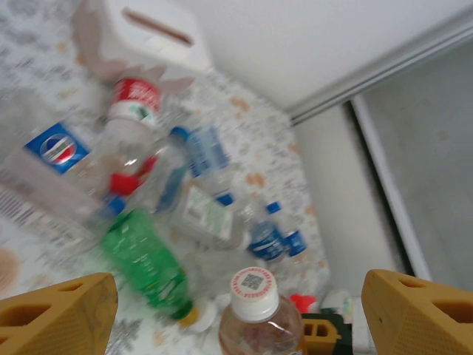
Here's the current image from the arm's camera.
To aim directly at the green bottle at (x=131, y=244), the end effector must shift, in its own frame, down.
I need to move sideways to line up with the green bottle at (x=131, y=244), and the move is 11.3 centimeters to the left.
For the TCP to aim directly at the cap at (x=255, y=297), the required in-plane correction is 1.1 centimeters to the right and 7.0 centimeters down.
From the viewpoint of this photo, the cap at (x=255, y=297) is 17.6 centimeters away.
